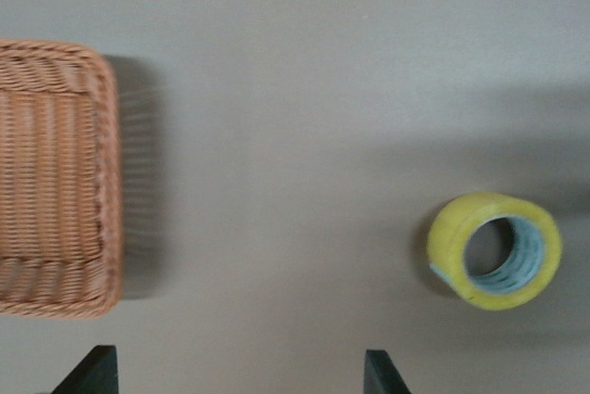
Which side of the image centre has room free of the tape roll, right or left? Answer: Left
Would the test x > width / 2 evaluate to true for the tape roll? Answer: Yes
Which way should I slide the crop box to centre the brown basket at 20,234, left or right? Answer: Left
